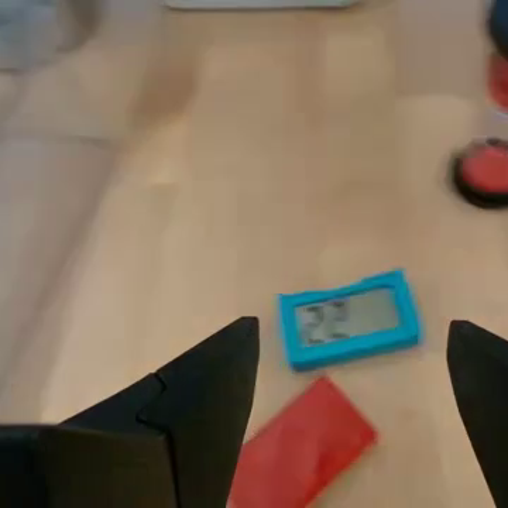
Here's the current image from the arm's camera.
Q: how far the teal clock block at (349, 321) from gripper fingers
A: 0.104 m
Q: how far the red block at (304, 443) from gripper fingers
A: 0.094 m
